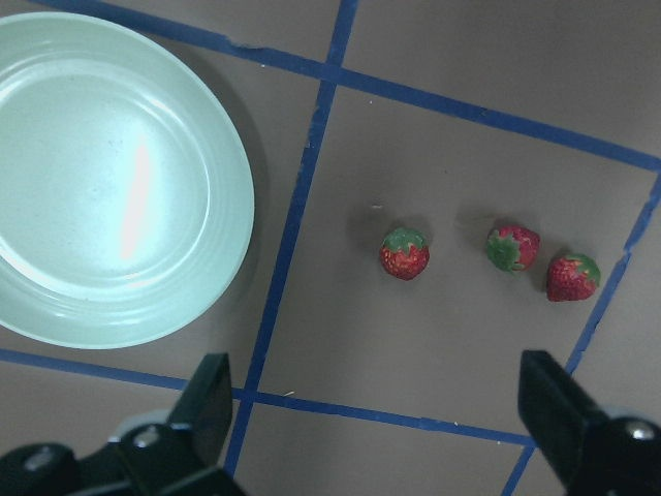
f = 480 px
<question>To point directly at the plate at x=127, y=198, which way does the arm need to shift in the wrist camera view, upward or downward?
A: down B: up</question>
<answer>B</answer>
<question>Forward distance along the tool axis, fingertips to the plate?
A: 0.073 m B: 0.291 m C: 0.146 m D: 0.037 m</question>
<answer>C</answer>
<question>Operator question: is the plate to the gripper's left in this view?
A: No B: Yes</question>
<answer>B</answer>
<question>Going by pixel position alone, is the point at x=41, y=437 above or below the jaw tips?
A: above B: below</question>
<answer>B</answer>
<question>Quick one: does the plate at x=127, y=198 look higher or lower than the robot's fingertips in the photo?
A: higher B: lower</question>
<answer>A</answer>
